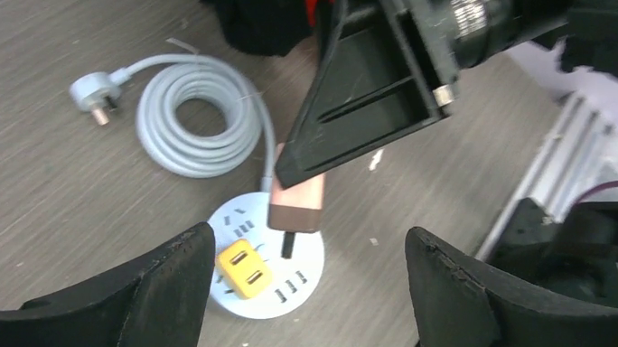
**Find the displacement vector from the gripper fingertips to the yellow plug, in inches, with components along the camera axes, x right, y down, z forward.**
-1.9, 1.6, 5.2

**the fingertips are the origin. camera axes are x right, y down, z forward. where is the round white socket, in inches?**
-2.4, 0.4, 7.3

